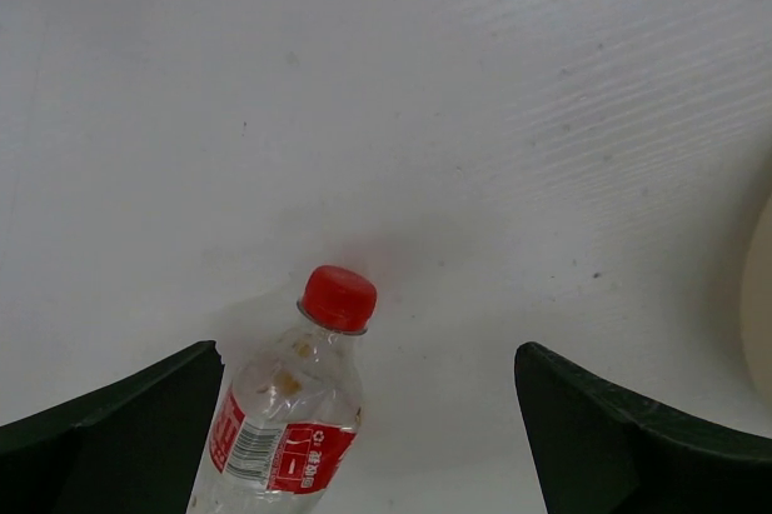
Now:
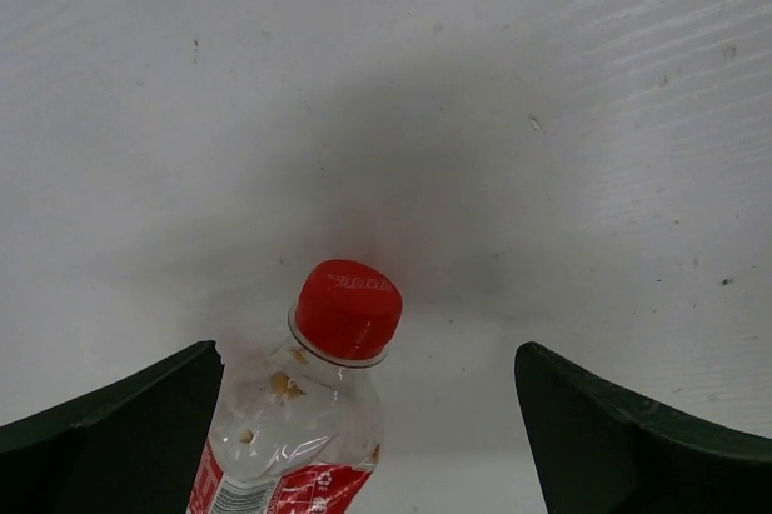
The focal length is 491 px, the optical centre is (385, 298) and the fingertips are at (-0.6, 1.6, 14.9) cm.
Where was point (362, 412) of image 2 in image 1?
[348, 375]
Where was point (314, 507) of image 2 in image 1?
[310, 459]
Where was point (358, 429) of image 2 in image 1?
[346, 388]
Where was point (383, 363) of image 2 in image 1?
[365, 340]
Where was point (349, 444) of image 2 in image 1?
[339, 402]
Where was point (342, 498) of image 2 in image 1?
[331, 454]
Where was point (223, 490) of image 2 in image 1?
[243, 431]
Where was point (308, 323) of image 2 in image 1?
[310, 303]
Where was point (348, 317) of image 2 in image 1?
[339, 294]
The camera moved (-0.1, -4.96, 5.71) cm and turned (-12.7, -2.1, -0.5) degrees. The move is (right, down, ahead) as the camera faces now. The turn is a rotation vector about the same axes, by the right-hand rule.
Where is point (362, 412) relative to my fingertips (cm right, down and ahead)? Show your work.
Same point in image 1: (348, 375)
Lens distortion: small
With the camera's turn undone = (348, 375) rotated by (12.7, 2.1, 0.5) degrees = (366, 265)
Shift in y = 265 - 412 = -147 px
Pixels from centre = 265 - 298 = -33 px
Depth = (focal length · move down - pixels from centre · move ahead) / shift = (491 · (-4.96) - (-33) · 5.71) / (-147) = (-2435.36 - (-188.43)) / (-147) = -2246.93 / (-147) = 15.3 cm
Right of the camera = (x - centre x) · depth / focal length = (362 - 385) · 15.3 / 491 = -0.7 cm
Down from the camera = (y - centre y) · depth / focal length = (412 - 298) · 15.3 / 491 = 3.6 cm
Offset = (right, down, depth) - fingertips = (-0.7, 3.6, 15.3) - (-0.6, 1.6, 14.9) = (-0.1, 2.0, 0.4) cm
If I closed now, would that point be between the fingertips? maybe
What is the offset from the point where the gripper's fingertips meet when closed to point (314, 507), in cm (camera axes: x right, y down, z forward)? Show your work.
Same point in image 1: (310, 459)
Lens distortion: small
With the camera's turn undone = (310, 459) rotated by (12.7, 2.1, 0.5) degrees = (330, 344)
Shift in y = 344 - 507 = -163 px
Pixels from centre = 344 - 298 = 46 px
Depth = (focal length · move down - pixels from centre · move ahead) / shift = (491 · (-4.96) - 46 · 5.71) / (-163) = (-2435.36 - 262.66) / (-163) = -2698.02 / (-163) = 16.6 cm
Right of the camera = (x - centre x) · depth / focal length = (314 - 385) · 16.6 / 491 = -2.4 cm
Down from the camera = (y - centre y) · depth / focal length = (507 - 298) · 16.6 / 491 = 7.1 cm
Offset = (right, down, depth) - fingertips = (-2.4, 7.1, 16.6) - (-0.6, 1.6, 14.9) = (-1.8, 5.5, 1.7) cm
If I closed now, would that point be between the fingertips? no
